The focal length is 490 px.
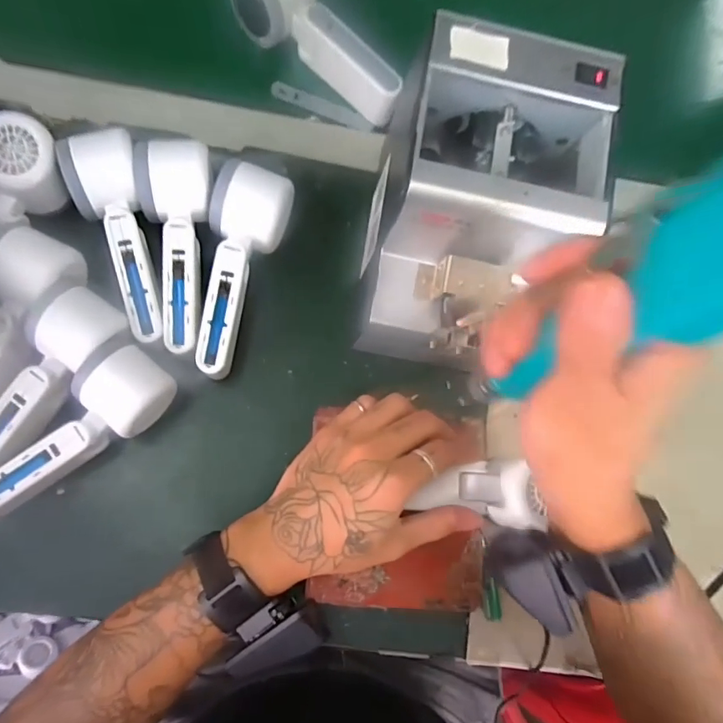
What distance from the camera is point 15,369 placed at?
1.099 ft

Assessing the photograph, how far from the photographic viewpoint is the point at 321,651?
0.480 m

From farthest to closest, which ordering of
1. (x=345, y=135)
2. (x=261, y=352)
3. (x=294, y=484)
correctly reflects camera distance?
1. (x=345, y=135)
2. (x=261, y=352)
3. (x=294, y=484)

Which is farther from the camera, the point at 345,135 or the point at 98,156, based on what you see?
the point at 345,135

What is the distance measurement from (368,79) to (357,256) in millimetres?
146

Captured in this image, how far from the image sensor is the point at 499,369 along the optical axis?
255 millimetres

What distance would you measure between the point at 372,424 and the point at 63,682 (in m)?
0.254

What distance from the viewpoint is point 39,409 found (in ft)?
1.089

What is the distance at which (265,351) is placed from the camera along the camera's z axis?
0.418m

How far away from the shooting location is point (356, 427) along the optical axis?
32.4cm

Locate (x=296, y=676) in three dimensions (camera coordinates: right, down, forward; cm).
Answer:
(-6.6, 32.3, 45.7)

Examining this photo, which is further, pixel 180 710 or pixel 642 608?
pixel 180 710

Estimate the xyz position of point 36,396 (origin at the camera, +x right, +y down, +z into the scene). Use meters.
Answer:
(-0.232, 0.025, 0.326)

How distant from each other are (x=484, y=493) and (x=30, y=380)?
1.090 feet

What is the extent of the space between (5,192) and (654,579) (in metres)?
0.489

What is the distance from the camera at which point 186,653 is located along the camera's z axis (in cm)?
27.8

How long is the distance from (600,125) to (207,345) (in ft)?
0.966

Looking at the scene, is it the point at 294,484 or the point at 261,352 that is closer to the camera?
the point at 294,484

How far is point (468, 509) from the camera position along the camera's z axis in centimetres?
33.9

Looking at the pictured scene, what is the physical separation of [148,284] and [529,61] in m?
0.287

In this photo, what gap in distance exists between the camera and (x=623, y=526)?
0.843 ft

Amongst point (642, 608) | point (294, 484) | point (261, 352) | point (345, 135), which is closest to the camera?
point (642, 608)

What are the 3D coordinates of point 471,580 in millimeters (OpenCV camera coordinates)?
(80, 163, 352)
